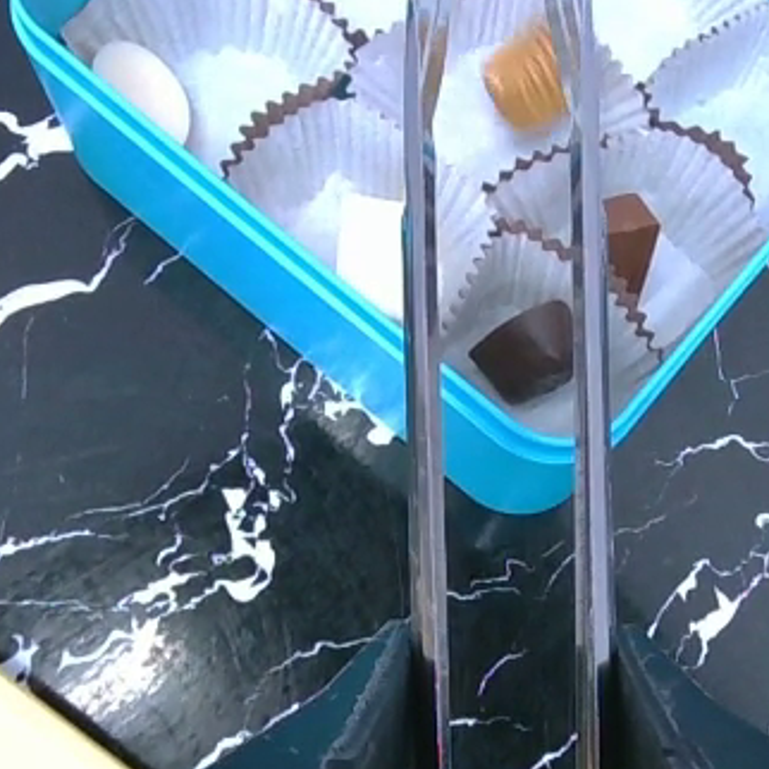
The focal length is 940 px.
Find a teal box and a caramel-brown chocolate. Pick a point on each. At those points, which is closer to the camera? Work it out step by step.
Teal box: at (228, 199), depth: about 21.3 cm
Caramel-brown chocolate: at (519, 72), depth: about 27.1 cm
Depths: 21.3 < 27.1
Closer to the camera: teal box
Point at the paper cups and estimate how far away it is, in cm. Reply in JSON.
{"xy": [753, 60], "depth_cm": 29.6}
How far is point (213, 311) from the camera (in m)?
0.27
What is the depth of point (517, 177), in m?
0.26
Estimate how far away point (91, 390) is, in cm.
25.4
